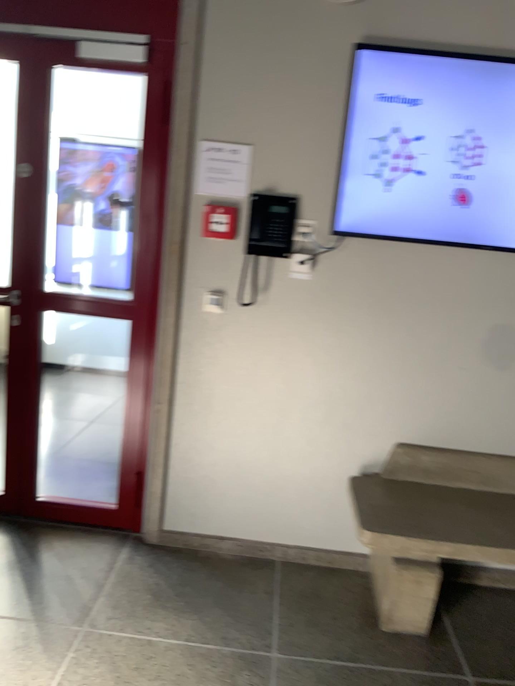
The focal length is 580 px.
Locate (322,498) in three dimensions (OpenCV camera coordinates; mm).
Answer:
(287, 716, 2621)

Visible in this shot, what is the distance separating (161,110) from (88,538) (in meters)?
1.93

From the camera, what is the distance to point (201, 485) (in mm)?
2645

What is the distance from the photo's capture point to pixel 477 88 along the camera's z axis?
7.32 feet

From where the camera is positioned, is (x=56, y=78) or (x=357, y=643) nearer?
(x=357, y=643)

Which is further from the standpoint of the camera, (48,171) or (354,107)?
(48,171)

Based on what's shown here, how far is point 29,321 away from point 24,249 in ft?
1.06

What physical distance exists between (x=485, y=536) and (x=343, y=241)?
1268 mm

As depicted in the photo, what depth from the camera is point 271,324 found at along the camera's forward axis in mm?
2500

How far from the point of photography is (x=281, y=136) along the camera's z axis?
2.36 m

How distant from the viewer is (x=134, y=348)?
2609mm

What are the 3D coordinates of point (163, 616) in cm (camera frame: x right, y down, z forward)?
(-36, 104, 217)

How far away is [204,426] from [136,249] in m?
0.84

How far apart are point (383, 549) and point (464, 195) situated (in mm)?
1402

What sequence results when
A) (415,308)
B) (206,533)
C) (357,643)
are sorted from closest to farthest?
(357,643), (415,308), (206,533)

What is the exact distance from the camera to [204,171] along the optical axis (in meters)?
2.40

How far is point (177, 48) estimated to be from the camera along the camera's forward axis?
93.1 inches

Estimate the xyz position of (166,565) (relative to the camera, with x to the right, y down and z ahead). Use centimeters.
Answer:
(-40, 98, 251)

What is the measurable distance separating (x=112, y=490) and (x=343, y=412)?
4.46ft

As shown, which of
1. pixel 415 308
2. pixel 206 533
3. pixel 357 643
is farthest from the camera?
pixel 206 533

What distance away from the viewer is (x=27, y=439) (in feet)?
8.88

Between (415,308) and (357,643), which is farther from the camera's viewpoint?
(415,308)

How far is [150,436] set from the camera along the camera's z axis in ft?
8.54
